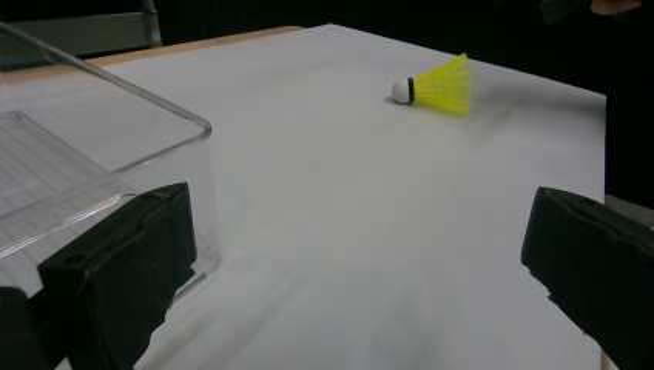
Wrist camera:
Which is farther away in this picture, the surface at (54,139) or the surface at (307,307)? The surface at (54,139).
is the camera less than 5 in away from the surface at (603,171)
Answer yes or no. No.
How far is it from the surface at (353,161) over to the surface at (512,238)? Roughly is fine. Around 5 in.
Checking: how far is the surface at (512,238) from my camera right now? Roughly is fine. Around 9 in.
